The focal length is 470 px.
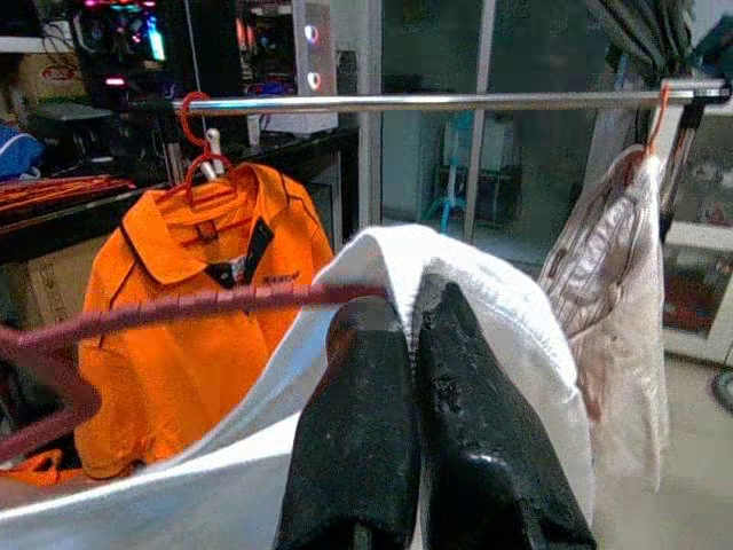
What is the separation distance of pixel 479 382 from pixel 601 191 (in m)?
0.753

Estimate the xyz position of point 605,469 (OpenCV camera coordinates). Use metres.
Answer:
(0.340, 0.281, 0.653)

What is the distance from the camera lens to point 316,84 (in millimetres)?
1494

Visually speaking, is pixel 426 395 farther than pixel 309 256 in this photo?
No

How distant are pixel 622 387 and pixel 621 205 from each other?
0.811 feet

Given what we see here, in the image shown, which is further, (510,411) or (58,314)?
(58,314)

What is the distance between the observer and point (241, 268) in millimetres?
641

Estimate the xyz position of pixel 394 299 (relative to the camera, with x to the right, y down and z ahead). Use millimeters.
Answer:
(5, 5, 84)

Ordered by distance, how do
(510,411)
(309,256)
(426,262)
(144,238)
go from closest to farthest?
(510,411) → (426,262) → (144,238) → (309,256)

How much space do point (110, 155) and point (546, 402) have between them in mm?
1267

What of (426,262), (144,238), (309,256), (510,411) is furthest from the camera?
(309,256)

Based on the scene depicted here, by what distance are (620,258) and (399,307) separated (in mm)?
649

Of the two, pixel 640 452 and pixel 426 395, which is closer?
pixel 426 395

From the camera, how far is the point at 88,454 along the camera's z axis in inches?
23.20

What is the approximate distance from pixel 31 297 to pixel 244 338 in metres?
0.514

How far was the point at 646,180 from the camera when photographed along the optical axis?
616mm

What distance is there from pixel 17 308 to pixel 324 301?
3.301ft

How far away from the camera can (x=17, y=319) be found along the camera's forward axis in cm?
87.9

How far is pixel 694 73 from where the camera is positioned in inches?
50.54

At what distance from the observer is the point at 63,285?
929 millimetres

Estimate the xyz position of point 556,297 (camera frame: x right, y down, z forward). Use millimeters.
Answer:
(303, 43, 734)

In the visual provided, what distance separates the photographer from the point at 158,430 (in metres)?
0.591

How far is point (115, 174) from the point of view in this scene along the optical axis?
3.435 ft
